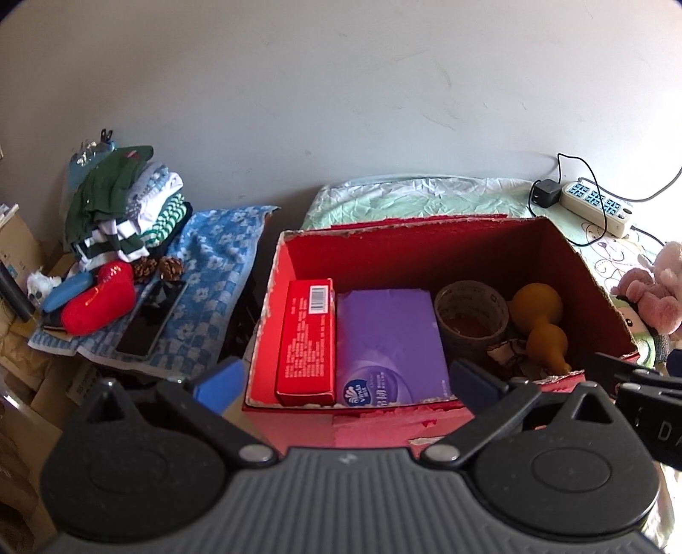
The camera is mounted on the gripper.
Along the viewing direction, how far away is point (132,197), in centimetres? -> 46.4 centimetres.
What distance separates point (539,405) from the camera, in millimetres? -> 76 millimetres.
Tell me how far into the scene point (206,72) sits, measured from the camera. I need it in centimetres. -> 50.6 centimetres.
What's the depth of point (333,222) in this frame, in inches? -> 21.5 inches.
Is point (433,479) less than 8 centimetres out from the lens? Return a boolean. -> True
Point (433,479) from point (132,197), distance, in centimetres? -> 61.8 centimetres.
